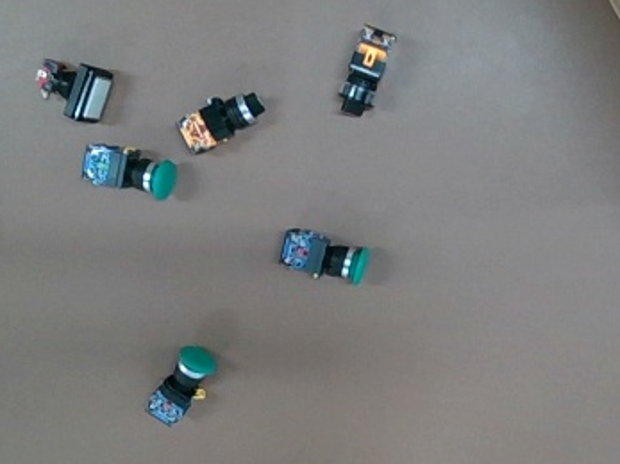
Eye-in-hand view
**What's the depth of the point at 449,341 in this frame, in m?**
Somewhere near 0.672 m.

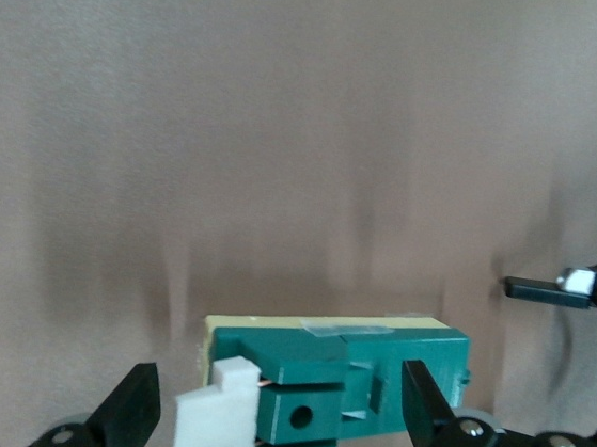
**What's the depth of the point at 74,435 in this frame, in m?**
Somewhere near 0.106 m.

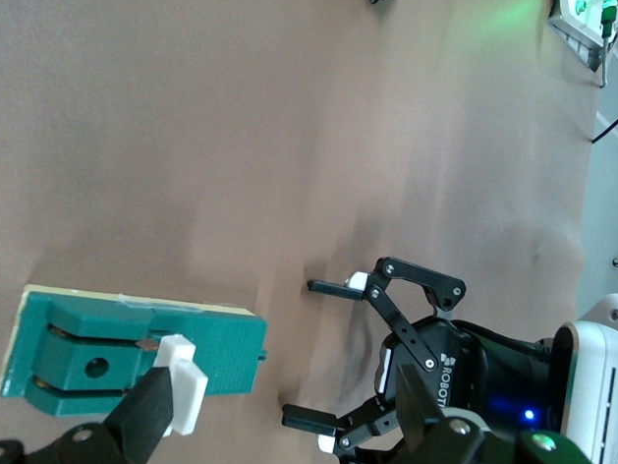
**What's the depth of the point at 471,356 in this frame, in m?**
Somewhere near 0.244 m.

